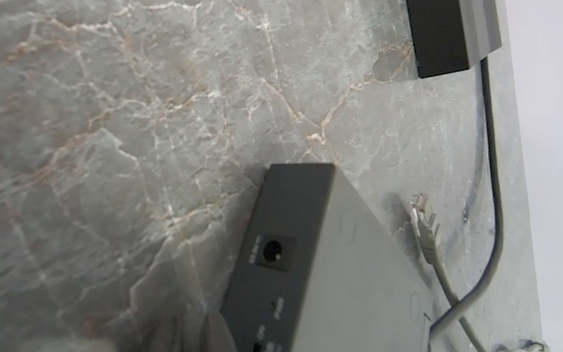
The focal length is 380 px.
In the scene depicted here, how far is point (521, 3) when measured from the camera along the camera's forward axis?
67.0 cm

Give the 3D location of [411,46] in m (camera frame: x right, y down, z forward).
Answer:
(0.082, -0.082, 0.272)

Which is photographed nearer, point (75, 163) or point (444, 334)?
point (75, 163)

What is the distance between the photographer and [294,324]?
0.10 m

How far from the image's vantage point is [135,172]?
9.2 centimetres

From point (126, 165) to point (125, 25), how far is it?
3.4 cm

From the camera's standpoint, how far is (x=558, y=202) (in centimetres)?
67.8

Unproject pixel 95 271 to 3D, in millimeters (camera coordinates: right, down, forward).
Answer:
(-43, 21, 83)

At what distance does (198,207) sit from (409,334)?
0.10m

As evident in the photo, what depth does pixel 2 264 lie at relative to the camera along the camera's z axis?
0.217ft

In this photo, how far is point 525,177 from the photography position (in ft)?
2.15

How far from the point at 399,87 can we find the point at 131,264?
20.4 cm

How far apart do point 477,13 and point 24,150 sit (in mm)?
320

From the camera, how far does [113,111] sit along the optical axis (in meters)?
0.09

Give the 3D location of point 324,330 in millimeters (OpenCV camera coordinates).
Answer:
(10, 38, 116)

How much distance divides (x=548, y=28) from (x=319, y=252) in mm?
701

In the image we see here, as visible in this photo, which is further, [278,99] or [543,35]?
[543,35]

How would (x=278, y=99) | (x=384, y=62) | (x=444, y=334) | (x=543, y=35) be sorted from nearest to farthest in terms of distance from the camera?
1. (x=278, y=99)
2. (x=384, y=62)
3. (x=444, y=334)
4. (x=543, y=35)

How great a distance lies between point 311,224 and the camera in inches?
4.66

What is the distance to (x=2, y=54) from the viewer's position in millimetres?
64

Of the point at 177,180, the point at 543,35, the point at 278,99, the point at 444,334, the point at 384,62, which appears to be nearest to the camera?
the point at 177,180

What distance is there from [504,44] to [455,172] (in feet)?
1.17
